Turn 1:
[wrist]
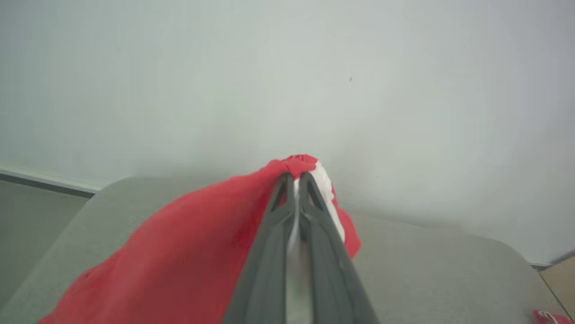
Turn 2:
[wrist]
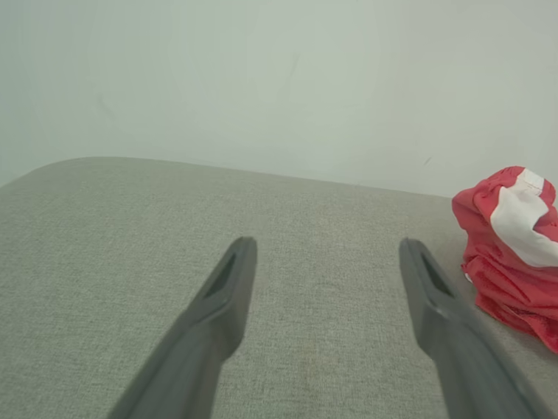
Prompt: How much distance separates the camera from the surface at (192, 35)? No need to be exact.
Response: 0.59 m

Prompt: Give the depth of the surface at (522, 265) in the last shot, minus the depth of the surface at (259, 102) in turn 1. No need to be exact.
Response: -0.23 m

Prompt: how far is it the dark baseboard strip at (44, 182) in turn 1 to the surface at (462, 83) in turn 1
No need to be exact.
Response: 1.12 m

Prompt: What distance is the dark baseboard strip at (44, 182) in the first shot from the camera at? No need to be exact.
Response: 0.62 m

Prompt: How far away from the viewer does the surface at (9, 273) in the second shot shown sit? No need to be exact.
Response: 0.28 m

